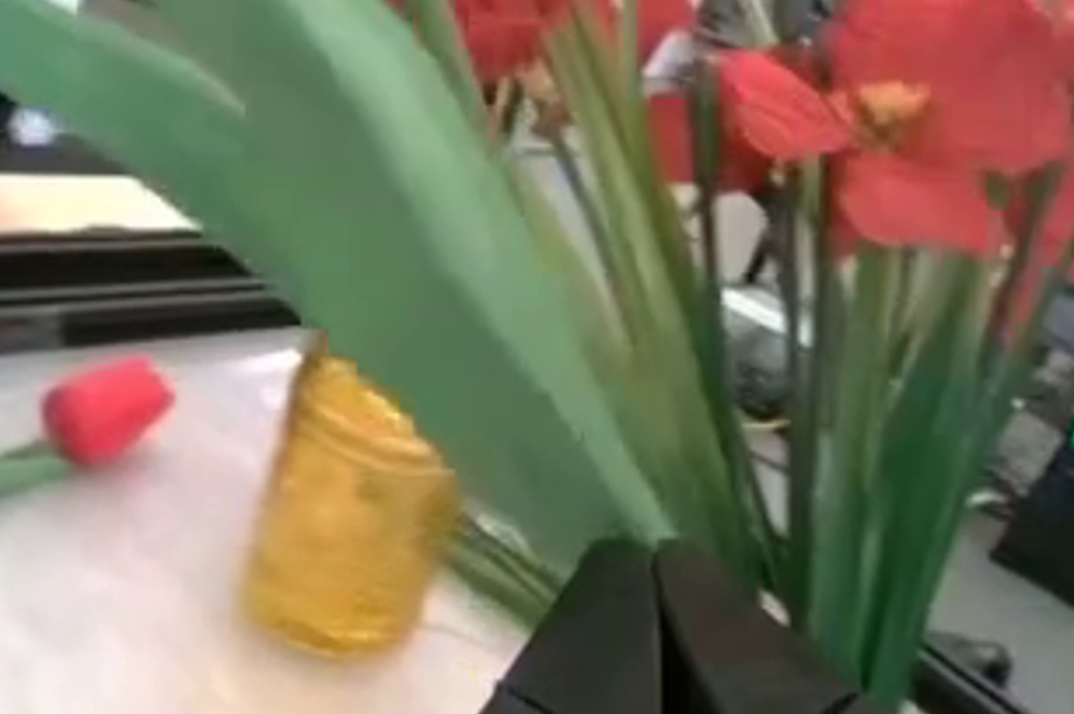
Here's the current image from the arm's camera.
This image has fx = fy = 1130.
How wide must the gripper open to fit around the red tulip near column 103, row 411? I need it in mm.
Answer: ~33 mm
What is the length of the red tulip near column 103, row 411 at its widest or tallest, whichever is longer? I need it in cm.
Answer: ~5 cm
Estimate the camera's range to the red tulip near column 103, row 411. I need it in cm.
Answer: ~41 cm
